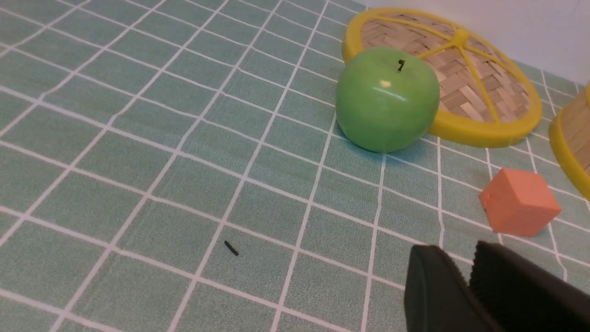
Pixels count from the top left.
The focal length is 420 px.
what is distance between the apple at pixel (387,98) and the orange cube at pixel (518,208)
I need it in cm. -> Straight line: 12.0 centimeters.
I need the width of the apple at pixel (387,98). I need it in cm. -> Best guess: 7.6 centimeters.
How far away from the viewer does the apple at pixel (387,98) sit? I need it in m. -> The camera is 0.290 meters from the apple at pixel (387,98).
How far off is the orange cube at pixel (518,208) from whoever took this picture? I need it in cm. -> The camera is 29.3 centimeters from the orange cube at pixel (518,208).
